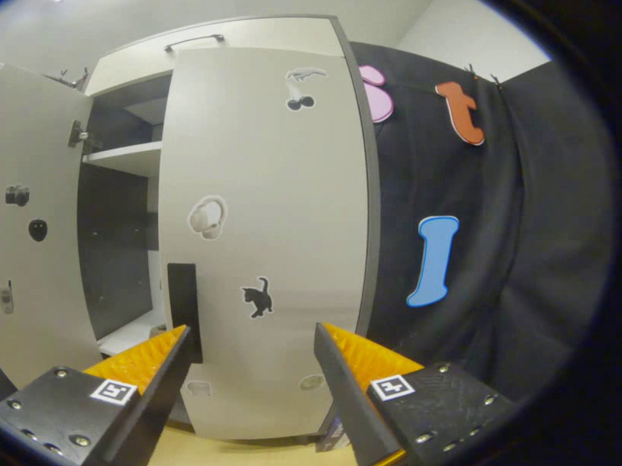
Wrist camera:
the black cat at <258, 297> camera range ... 27.5 cm.
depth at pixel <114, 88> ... 25.6 cm.
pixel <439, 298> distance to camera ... 68.2 cm.
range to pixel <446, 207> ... 63.0 cm.
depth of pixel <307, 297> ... 29.0 cm.
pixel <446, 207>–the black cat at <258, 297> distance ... 60.5 cm.
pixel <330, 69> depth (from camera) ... 27.5 cm.
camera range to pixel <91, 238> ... 33.2 cm.
